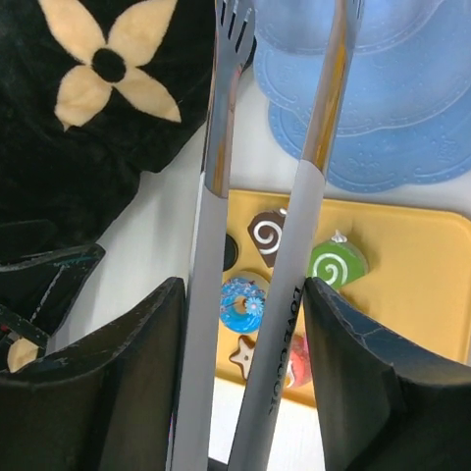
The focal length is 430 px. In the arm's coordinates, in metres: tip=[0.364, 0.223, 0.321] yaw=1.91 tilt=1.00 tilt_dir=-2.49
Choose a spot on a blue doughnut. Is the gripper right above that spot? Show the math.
Blue doughnut: pixel (242, 293)
Going straight down, the gripper lands at: (243, 284)
Offset right in the picture ≈ -0.138 m
Offset up in the picture ≈ -0.032 m
Picture right, in the arm's axes = (cos(yaw), sin(yaw)) = (cos(1.91), sin(1.91)) = (-0.333, 0.943)
Picture up, in the arm's axes = (-sin(yaw), cos(yaw)) = (-0.943, -0.333)
Move = offset right * picture right + offset up * picture up = -0.138 * (-0.333, 0.943) + (-0.032) * (-0.943, -0.333) = (0.076, -0.119) m
Goal = tip + move = (0.364, 0.223) + (0.076, -0.119) = (0.440, 0.104) m
Distance to move = sqrt(0.076^2 + (-0.119)^2) = 0.141 m
Lined up (within 0.02 m)? 0.141 >= 0.02, so no
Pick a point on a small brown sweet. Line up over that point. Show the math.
Small brown sweet: pixel (266, 226)
Going straight down, the gripper lands at: (243, 284)
Offset right in the picture ≈ -0.109 m, after correcting for the viewing angle (in raw pixels, the point is right of the landing spot)
Offset up in the picture ≈ 0.040 m
Picture right, in the arm's axes = (cos(yaw), sin(yaw)) = (cos(1.91), sin(1.91)) = (-0.333, 0.943)
Picture up, in the arm's axes = (-sin(yaw), cos(yaw)) = (-0.943, -0.333)
Move = offset right * picture right + offset up * picture up = -0.109 * (-0.333, 0.943) + 0.040 * (-0.943, -0.333) = (-0.001, -0.116) m
Goal = tip + move = (0.364, 0.223) + (-0.001, -0.116) = (0.363, 0.107) m
Distance to move = sqrt((-0.001)^2 + (-0.116)^2) = 0.116 m
Already lined up (within 0.02 m)? 0.116 >= 0.02, so no
